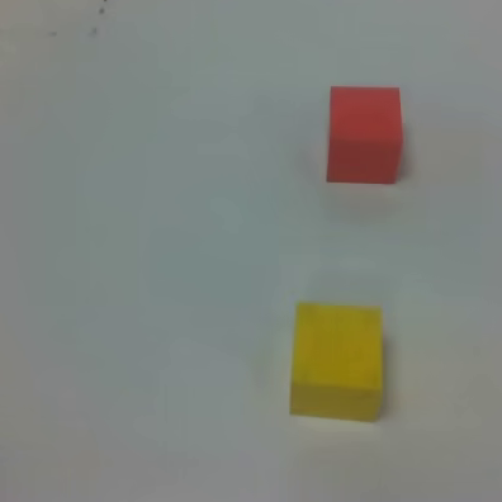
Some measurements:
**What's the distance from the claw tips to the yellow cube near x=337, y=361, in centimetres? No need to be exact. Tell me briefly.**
The yellow cube near x=337, y=361 is 23 cm away.

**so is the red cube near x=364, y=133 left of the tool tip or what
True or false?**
false

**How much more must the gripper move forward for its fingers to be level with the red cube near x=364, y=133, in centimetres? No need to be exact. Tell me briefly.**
Approx. 31 cm.

